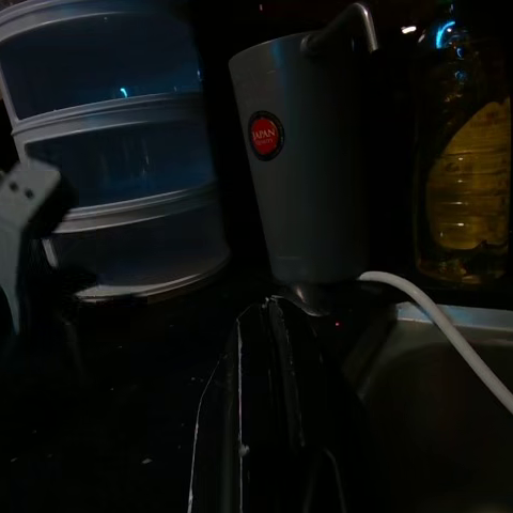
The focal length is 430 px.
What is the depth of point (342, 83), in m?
0.395
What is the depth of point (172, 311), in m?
0.444
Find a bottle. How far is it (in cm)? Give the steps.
Pixel: (462, 187)
Edge pixels: (462, 21), (462, 282)
Apparent size = 282 − 21 = 261 px
Physical size ≈ 22.5 cm
Distance = focal length × physical size ÷ apparent size = 430 × 22.5 ÷ 261 = 37.1 cm
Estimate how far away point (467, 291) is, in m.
0.387
